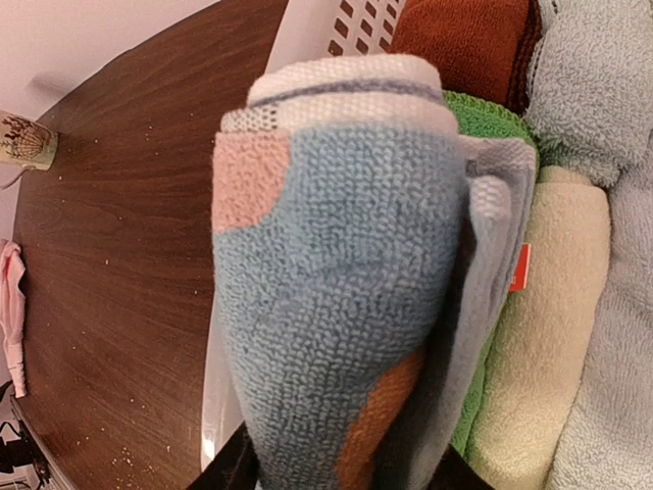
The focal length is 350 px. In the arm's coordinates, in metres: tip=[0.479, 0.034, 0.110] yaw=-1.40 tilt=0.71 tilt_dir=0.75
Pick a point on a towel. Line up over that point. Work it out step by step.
Towel: at (480, 41)
Going straight down, the gripper lands at: (337, 428)
Gap right in the image ~ 0.054 m
Gap up in the image ~ 0.130 m
Image right, in the arm's axes = (cos(yaw), sin(yaw)) = (cos(-1.40), sin(-1.40)) = (0.170, -0.985)
Image up, in the arm's axes = (-sin(yaw), cos(yaw)) = (0.985, 0.170)
Move = gap right * image right + gap up * image up = 0.054 * (0.170, -0.985) + 0.130 * (0.985, 0.170) = (0.137, -0.031) m
New position = tip + move = (0.479, 0.034) + (0.137, -0.031) = (0.616, 0.003) m
Length of the move = sqrt(0.137**2 + (-0.031)**2) = 0.140 m
Lined up before moving (within 0.02 m)? 0.140 >= 0.02, so no
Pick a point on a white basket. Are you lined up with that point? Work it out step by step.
White basket: at (318, 30)
Going straight down, the gripper lands at: (337, 428)
Gap right in the image ~ 0.001 m
Gap up in the image ~ 0.129 m
Image right, in the arm's axes = (cos(yaw), sin(yaw)) = (cos(-1.40), sin(-1.40)) = (0.170, -0.985)
Image up, in the arm's axes = (-sin(yaw), cos(yaw)) = (0.985, 0.170)
Move = gap right * image right + gap up * image up = 0.001 * (0.170, -0.985) + 0.129 * (0.985, 0.170) = (0.127, 0.021) m
New position = tip + move = (0.479, 0.034) + (0.127, 0.021) = (0.606, 0.055) m
Length of the move = sqrt(0.127**2 + 0.021**2) = 0.129 m
Lined up (within 0.02 m)? 0.129 >= 0.02, so no
